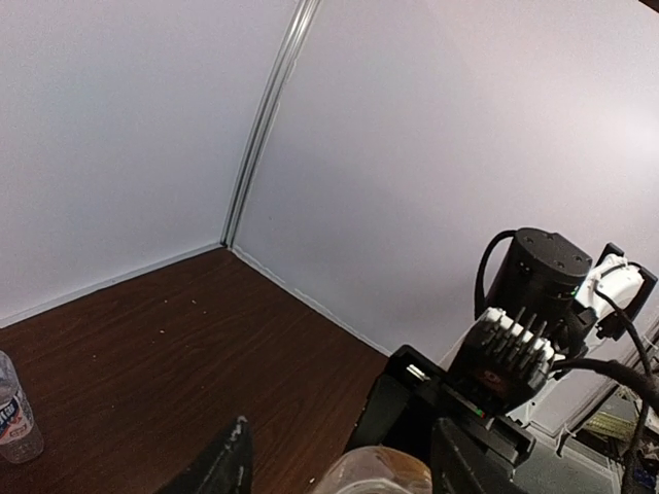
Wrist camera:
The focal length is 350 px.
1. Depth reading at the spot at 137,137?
Measured from the camera, the spot at 137,137 is 52.4 centimeters away.
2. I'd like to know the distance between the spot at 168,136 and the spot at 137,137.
The Euclidean distance from the spot at 168,136 to the spot at 137,137 measures 7.2 centimeters.
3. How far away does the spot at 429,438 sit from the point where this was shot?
The distance from the camera to the spot at 429,438 is 16.2 centimeters.
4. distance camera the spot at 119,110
The estimated depth of the spot at 119,110 from the camera is 46.1 centimeters.
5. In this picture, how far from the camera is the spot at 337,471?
The distance from the camera to the spot at 337,471 is 11.8 centimeters.
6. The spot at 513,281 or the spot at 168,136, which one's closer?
Out of the spot at 168,136 and the spot at 513,281, closest to the camera is the spot at 513,281.
